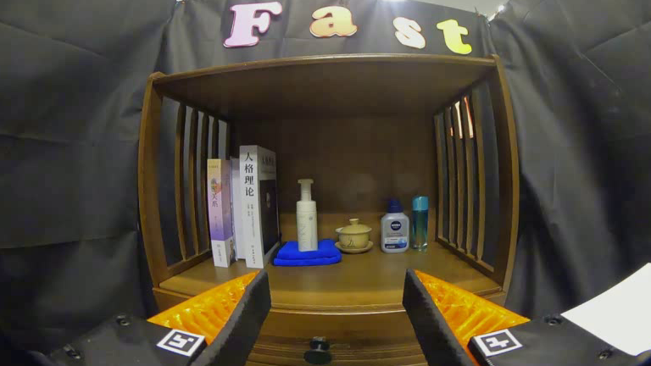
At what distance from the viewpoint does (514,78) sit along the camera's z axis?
111.0 cm

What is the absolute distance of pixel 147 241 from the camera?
0.352 meters

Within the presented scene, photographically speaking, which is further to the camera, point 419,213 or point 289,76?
point 419,213

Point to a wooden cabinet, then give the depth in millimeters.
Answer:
(328, 187), 673 millimeters

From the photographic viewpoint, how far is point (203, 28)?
1049 millimetres

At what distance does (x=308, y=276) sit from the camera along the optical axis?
1.508 ft

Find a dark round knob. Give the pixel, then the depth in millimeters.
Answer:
(318, 352), 293 millimeters

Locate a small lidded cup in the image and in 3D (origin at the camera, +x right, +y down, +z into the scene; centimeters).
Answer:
[353,235], at (5.8, 12.8, 57.1)

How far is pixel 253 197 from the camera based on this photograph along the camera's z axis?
0.491 m

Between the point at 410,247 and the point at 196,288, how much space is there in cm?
45.6

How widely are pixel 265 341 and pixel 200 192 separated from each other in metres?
0.344

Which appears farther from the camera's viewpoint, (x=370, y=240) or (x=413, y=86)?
(x=370, y=240)

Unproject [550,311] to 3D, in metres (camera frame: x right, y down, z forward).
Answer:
(0.834, 0.592, 0.675)

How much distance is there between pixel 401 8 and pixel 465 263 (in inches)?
60.09

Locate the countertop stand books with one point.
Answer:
(251, 203)

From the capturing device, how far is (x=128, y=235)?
0.735 meters

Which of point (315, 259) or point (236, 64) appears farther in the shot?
point (315, 259)

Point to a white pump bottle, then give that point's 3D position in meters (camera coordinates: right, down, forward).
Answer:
(306, 215), at (-0.040, 0.078, 0.571)

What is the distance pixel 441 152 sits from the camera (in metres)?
0.609

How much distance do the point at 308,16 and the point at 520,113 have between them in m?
1.179

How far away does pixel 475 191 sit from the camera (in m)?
0.438

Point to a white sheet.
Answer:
(642, 306)

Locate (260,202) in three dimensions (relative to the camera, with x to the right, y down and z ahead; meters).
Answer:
(-0.120, 0.043, 0.506)
